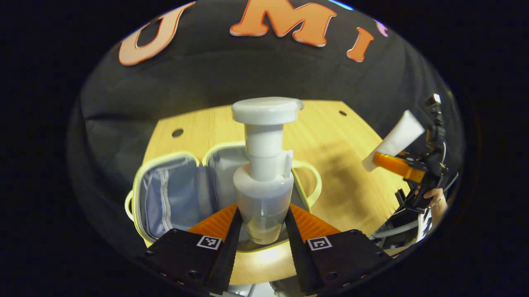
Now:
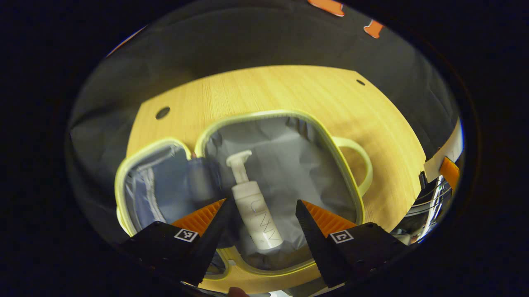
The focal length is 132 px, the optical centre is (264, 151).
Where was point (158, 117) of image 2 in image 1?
[173, 135]
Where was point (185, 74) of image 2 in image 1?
[197, 103]
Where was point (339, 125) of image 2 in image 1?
[315, 148]
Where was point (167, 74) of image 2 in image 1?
[182, 100]
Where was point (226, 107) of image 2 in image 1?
[227, 133]
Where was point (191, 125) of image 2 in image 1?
[199, 144]
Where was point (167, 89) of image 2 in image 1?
[179, 113]
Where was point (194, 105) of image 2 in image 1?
[202, 129]
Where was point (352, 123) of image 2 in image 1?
[328, 146]
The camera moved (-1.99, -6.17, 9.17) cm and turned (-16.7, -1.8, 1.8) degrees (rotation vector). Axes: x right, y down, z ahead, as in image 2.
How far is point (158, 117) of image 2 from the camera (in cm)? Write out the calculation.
Same point in image 1: (173, 135)
Lens distortion: too large to triangulate
Depth by eye ~ 31.3 cm
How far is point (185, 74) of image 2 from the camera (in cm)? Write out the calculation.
Same point in image 1: (197, 103)
Lens distortion: too large to triangulate
Depth by eye ~ 32.0 cm
